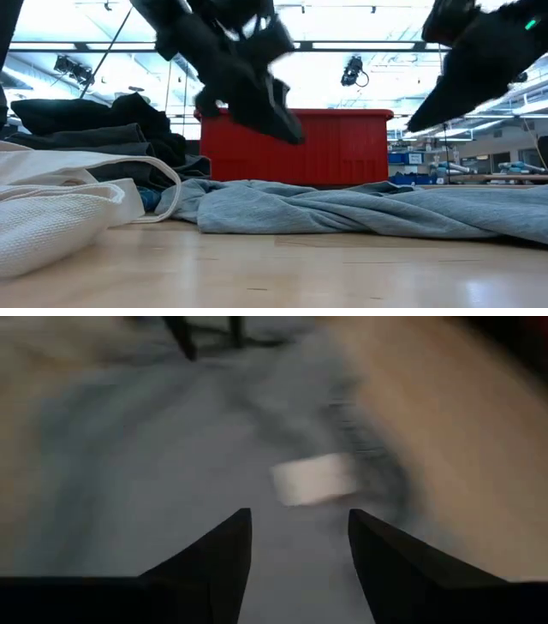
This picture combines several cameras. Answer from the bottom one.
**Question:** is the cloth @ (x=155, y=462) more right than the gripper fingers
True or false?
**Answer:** false

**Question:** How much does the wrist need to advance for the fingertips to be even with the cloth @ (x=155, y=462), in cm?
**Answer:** 12.4 cm

